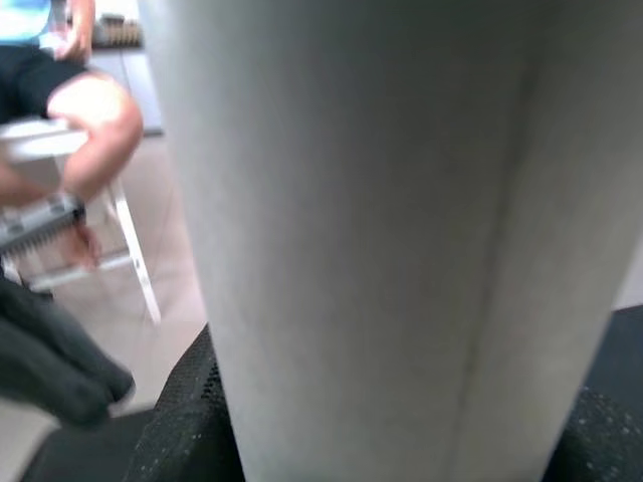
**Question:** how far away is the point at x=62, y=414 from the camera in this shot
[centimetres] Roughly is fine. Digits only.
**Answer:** 14

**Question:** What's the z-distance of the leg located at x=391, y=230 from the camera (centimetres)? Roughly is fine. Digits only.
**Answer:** 4

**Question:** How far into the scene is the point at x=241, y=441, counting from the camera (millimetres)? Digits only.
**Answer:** 63

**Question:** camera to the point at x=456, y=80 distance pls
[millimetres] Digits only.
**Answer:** 38

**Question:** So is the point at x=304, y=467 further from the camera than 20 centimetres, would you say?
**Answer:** no

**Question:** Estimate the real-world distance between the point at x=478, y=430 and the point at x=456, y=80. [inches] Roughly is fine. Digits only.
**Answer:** 2

